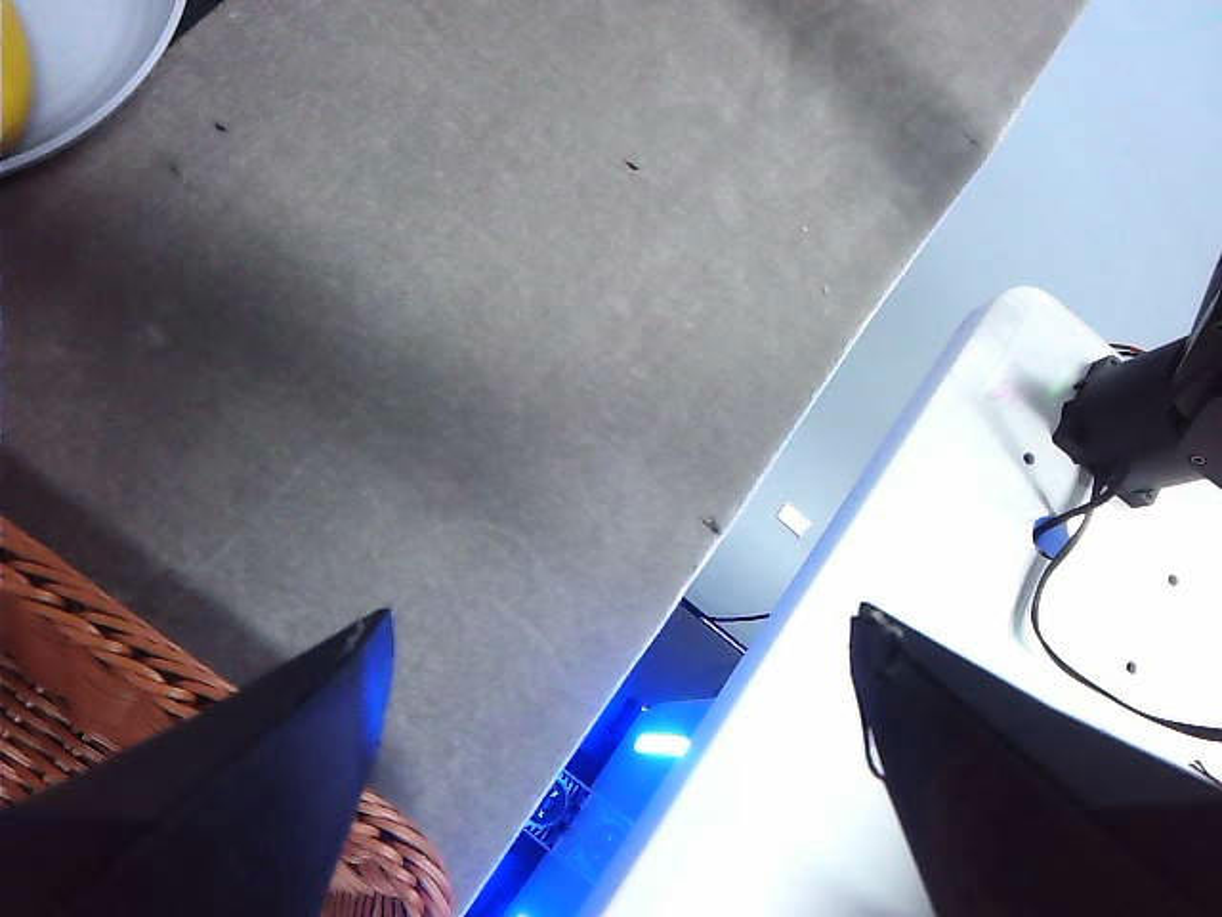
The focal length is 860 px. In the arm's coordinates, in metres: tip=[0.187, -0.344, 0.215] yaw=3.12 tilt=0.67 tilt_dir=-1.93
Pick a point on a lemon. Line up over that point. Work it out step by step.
Lemon: pixel (14, 52)
Where the gripper would land: (488, 670)
Error right in the image ≈ -0.169 m
Error up in the image ≈ 0.198 m
Image right, in the arm's axes = (cos(yaw), sin(yaw)) = (cos(3.12), sin(3.12)) = (-1.000, 0.022)
Image up, in the arm's axes = (-sin(yaw), cos(yaw)) = (-0.022, -1.000)
Move = error right * image right + error up * image up = -0.169 * (-1.000, 0.022) + 0.198 * (-0.022, -1.000) = (0.165, -0.202) m
New position = tip + move = (0.187, -0.344) + (0.165, -0.202) = (0.352, -0.546) m
Distance to move = sqrt(0.165^2 + (-0.202)^2) = 0.261 m
Already lined up (within 0.02 m)? 0.261 >= 0.02, so no
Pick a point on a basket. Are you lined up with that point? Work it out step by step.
Basket: pixel (96, 682)
Where the gripper would land: (488, 670)
Error right in the image ≈ -0.117 m
Error up in the image ≈ -0.005 m
Image right, in the arm's axes = (cos(yaw), sin(yaw)) = (cos(3.12), sin(3.12)) = (-1.000, 0.022)
Image up, in the arm's axes = (-sin(yaw), cos(yaw)) = (-0.022, -1.000)
Move = error right * image right + error up * image up = -0.117 * (-1.000, 0.022) + (-0.005) * (-0.022, -1.000) = (0.117, 0.002) m
New position = tip + move = (0.187, -0.344) + (0.117, 0.002) = (0.304, -0.342) m
Distance to move = sqrt(0.117^2 + 0.002^2) = 0.117 m
Lined up (within 0.02 m)? 0.117 >= 0.02, so no
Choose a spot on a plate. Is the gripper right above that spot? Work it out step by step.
Plate: pixel (96, 48)
Where the gripper would land: (488, 670)
Error right in the image ≈ -0.156 m
Error up in the image ≈ 0.228 m
Image right, in the arm's axes = (cos(yaw), sin(yaw)) = (cos(3.12), sin(3.12)) = (-1.000, 0.022)
Image up, in the arm's axes = (-sin(yaw), cos(yaw)) = (-0.022, -1.000)
Move = error right * image right + error up * image up = -0.156 * (-1.000, 0.022) + 0.228 * (-0.022, -1.000) = (0.151, -0.231) m
New position = tip + move = (0.187, -0.344) + (0.151, -0.231) = (0.338, -0.575) m
Distance to move = sqrt(0.151^2 + (-0.231)^2) = 0.276 m
Lined up (within 0.02 m)? 0.276 >= 0.02, so no
